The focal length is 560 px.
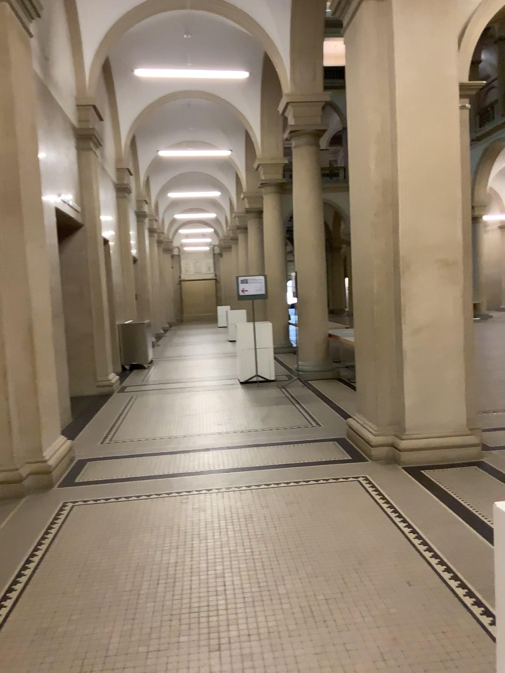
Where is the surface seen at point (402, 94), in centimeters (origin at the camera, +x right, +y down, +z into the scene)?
(125, -201, 469)

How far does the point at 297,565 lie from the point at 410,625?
2.44 ft

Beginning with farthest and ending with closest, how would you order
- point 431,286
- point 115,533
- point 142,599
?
point 431,286 → point 115,533 → point 142,599

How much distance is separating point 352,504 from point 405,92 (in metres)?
3.37

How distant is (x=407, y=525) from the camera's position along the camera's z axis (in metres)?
3.48

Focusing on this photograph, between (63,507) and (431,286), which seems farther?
(431,286)

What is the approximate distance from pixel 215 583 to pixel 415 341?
2.72 metres

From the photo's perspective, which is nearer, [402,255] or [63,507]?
[63,507]

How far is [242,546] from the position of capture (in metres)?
3.32

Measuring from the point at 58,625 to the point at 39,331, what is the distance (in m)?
2.63

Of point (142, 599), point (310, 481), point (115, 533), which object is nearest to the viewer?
point (142, 599)

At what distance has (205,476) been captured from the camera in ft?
15.1

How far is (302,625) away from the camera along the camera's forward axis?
253 centimetres

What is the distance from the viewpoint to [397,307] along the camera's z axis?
4.80m

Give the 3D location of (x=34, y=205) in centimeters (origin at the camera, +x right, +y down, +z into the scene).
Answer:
(-179, -106, 457)

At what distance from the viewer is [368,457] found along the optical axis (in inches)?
190

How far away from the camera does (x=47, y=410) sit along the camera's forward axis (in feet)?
15.9

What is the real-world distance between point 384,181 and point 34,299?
313cm

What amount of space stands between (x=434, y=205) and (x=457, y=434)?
77.1 inches

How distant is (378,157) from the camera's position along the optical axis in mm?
4828

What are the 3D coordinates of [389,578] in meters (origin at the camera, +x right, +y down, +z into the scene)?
(0.70, 1.26, 2.88)

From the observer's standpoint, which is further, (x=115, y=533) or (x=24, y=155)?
(x=24, y=155)

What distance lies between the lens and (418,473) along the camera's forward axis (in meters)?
4.41
